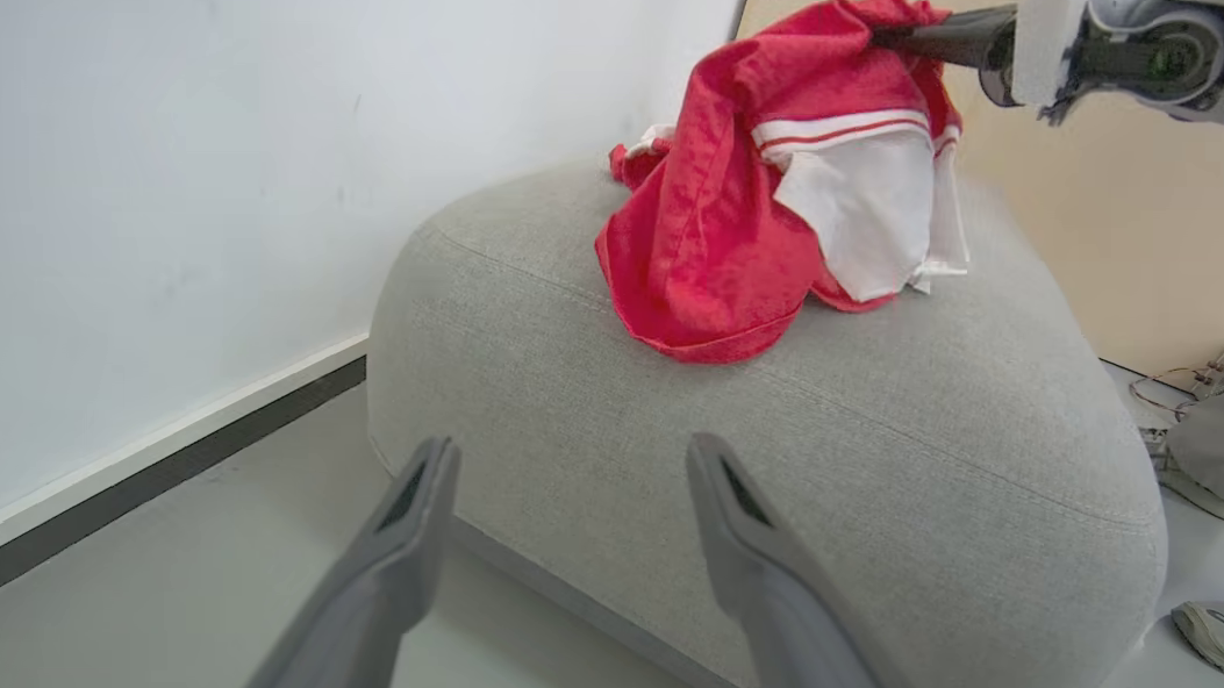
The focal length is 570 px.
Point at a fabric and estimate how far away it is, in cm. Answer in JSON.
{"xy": [953, 473], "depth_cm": 30.7}
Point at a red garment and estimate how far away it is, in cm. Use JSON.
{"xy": [710, 252], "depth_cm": 33.0}
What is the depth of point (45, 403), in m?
0.440
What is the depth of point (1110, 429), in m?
0.331
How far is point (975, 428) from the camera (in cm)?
31.4
